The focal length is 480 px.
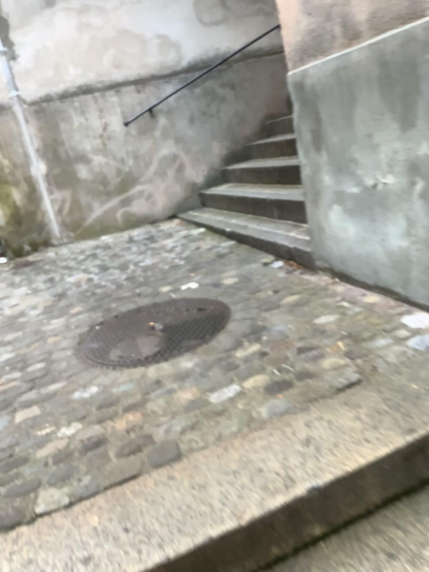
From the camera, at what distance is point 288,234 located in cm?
294

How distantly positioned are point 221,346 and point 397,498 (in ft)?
2.80

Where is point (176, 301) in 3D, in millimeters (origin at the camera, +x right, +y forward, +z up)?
(-193, 2510, -114)

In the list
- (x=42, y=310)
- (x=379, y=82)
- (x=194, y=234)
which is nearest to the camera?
(x=379, y=82)

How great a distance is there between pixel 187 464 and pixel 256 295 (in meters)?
1.19

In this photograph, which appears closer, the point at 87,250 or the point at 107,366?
the point at 107,366

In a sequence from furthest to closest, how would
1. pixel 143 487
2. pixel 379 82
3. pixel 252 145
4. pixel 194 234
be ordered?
pixel 252 145 > pixel 194 234 > pixel 379 82 > pixel 143 487

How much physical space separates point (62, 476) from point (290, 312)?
1.12 metres

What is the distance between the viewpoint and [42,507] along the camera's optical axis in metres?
1.22

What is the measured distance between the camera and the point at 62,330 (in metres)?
2.44

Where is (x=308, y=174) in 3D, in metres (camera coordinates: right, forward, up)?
(0.45, 2.26, 0.50)

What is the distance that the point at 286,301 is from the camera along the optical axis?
2180 millimetres

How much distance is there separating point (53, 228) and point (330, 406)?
3.80 metres

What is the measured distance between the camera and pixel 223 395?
1553 mm

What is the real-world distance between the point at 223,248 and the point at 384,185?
1635 mm

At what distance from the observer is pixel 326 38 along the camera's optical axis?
1.88 m

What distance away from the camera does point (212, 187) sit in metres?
4.63

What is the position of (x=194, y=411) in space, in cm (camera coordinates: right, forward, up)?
(-6, 150, -41)

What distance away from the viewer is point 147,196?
4816 mm

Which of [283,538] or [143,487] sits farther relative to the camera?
[143,487]

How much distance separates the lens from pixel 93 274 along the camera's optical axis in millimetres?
3326

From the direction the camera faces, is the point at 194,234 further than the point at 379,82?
Yes

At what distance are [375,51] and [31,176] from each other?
362cm
